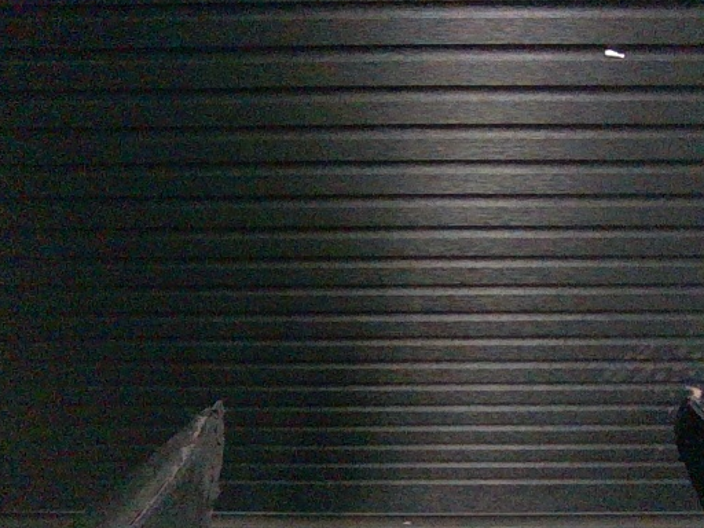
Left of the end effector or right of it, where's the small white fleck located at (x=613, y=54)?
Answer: right
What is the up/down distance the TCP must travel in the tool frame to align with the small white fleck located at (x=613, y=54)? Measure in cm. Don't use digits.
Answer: up: three centimetres
